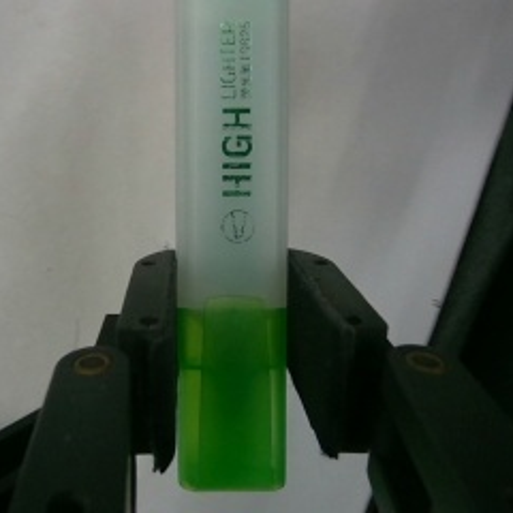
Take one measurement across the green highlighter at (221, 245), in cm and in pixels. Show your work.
True span: about 1.9 cm
Opposite edges: (178, 245), (285, 245)
Apparent span = 285 - 178 = 107 px
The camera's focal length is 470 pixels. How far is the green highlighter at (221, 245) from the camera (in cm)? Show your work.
Depth = focal length * true span / apparent span = 470 * 1.9 / 107 = 8.3 cm
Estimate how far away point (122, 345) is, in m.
0.073
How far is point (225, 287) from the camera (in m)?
0.081
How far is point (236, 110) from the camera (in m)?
0.080
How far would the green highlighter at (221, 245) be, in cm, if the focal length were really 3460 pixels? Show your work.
Depth = focal length * true span / apparent span = 3460 * 1.9 / 107 = 61.4 cm
